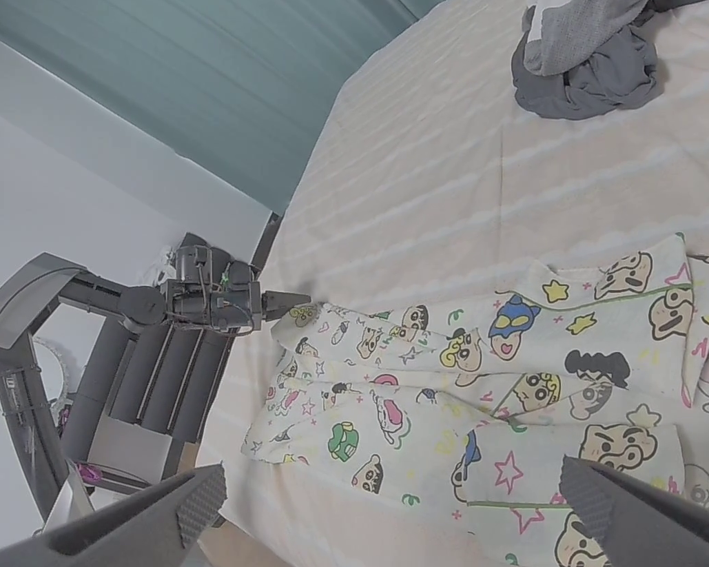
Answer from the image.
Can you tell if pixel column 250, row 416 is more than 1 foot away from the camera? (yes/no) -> Yes.
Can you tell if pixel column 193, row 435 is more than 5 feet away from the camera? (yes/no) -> Yes.
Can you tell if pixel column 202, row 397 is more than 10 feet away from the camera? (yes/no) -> No.
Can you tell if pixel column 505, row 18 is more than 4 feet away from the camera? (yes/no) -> No.
